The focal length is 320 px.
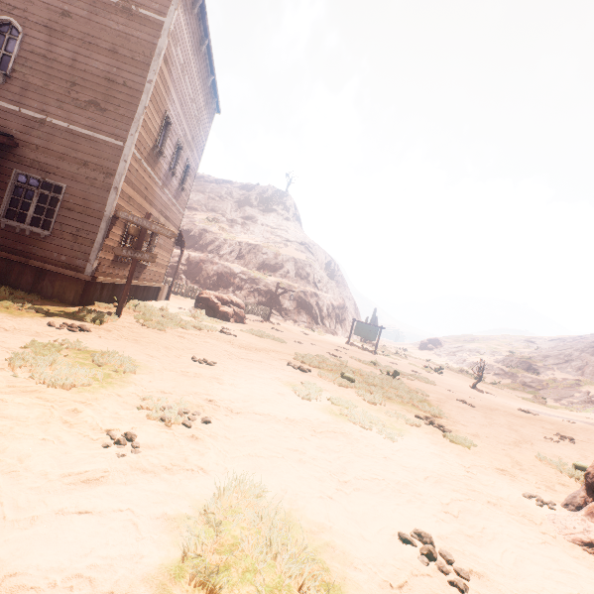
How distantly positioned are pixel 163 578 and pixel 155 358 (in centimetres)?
525

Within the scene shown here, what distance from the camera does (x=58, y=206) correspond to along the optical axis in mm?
8935

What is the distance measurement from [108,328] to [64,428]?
4994 millimetres

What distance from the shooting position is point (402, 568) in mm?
2730

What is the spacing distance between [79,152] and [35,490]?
9.74m

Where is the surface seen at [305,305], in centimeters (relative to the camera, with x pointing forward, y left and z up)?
(2875, -77, -78)

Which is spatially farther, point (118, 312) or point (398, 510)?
point (118, 312)

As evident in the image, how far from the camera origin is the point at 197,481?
308 centimetres

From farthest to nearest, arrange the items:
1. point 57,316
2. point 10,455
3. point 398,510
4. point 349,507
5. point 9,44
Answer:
point 9,44, point 57,316, point 398,510, point 349,507, point 10,455

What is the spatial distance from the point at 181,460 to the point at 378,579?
208 centimetres

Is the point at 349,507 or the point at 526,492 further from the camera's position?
the point at 526,492

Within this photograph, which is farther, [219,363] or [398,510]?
[219,363]

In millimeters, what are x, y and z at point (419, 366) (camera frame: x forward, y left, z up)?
(25413, -9710, -5476)

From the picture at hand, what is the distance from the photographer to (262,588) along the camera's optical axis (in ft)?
6.97

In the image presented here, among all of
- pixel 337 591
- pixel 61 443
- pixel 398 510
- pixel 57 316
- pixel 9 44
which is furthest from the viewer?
pixel 9 44

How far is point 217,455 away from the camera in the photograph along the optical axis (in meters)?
3.68

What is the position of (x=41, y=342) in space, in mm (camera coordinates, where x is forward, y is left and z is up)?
(5300, 4322, -765)

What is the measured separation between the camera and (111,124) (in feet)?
30.0

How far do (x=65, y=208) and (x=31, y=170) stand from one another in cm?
141

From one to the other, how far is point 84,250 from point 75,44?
236 inches

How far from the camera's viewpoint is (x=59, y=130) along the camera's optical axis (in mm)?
8958

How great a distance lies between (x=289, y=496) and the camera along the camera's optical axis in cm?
331

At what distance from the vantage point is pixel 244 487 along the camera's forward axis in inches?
122
